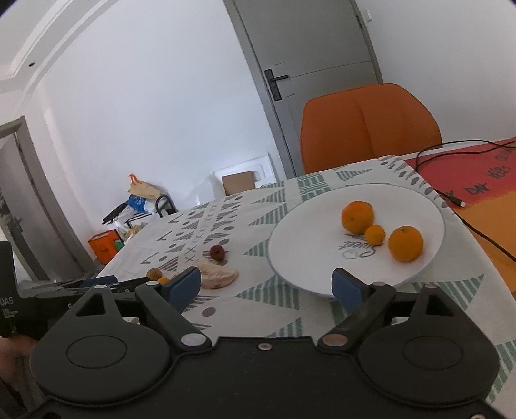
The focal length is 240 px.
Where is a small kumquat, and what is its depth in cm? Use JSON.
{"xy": [375, 234], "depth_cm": 25.2}
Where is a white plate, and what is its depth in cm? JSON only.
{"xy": [310, 226], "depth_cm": 32.1}
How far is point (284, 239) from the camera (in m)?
0.295
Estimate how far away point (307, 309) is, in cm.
22.4
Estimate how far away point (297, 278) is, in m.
0.233
